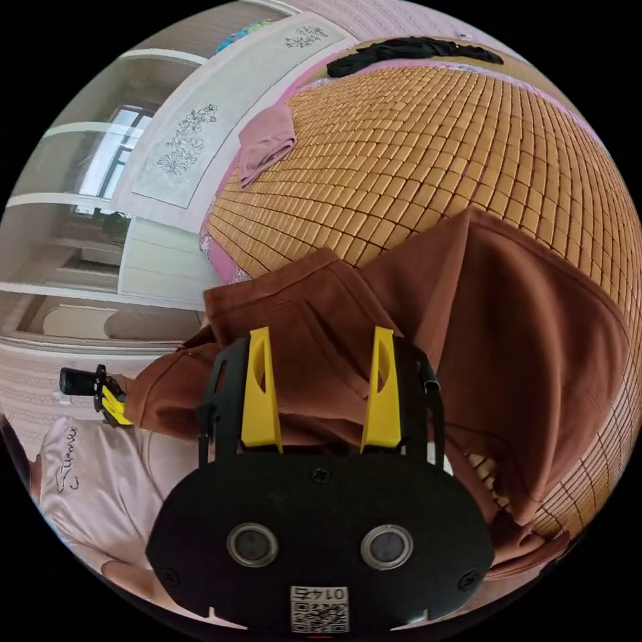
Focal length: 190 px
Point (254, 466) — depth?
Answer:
4.5 centimetres.
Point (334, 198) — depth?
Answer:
26.1 centimetres.
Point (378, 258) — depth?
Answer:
20.2 centimetres.
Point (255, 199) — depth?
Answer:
41.4 centimetres.
